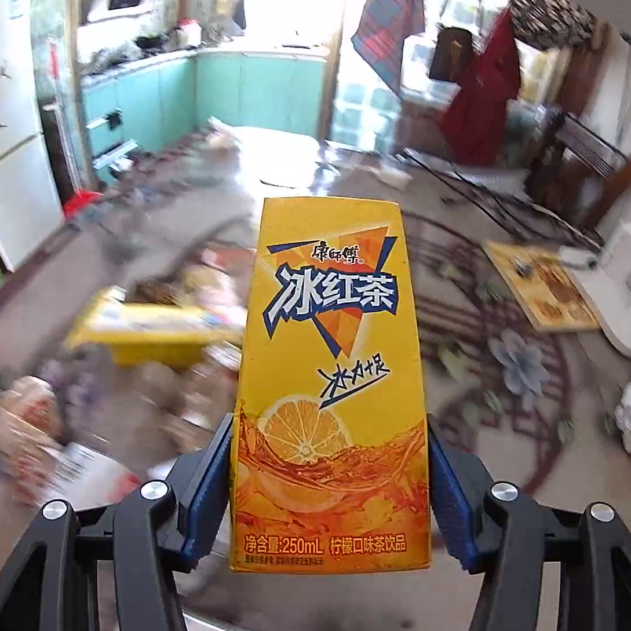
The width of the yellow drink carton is 0.054 meters.
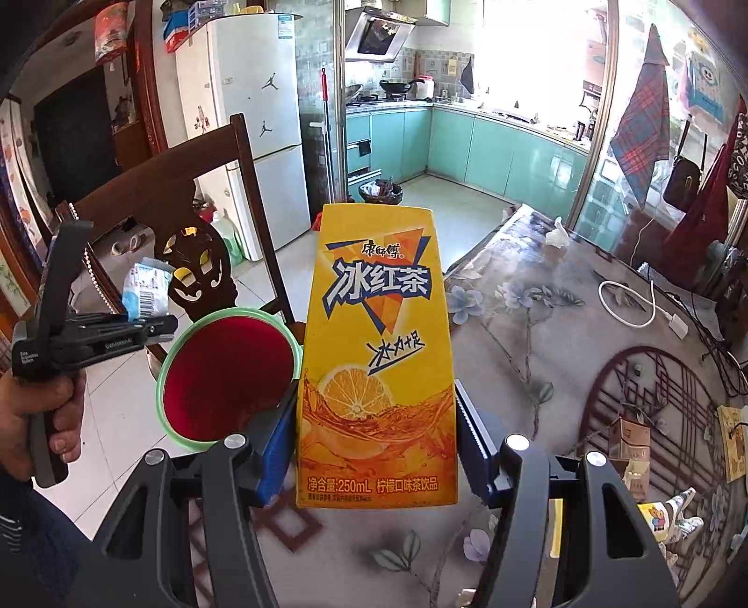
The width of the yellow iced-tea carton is 0.054 meters.
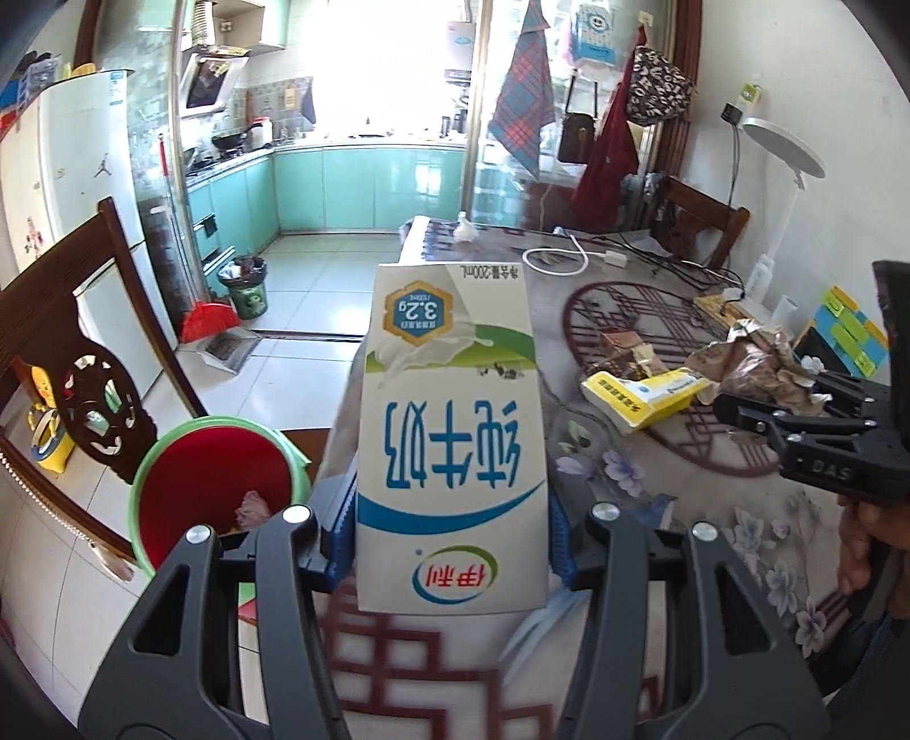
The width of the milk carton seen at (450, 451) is 0.050 meters.
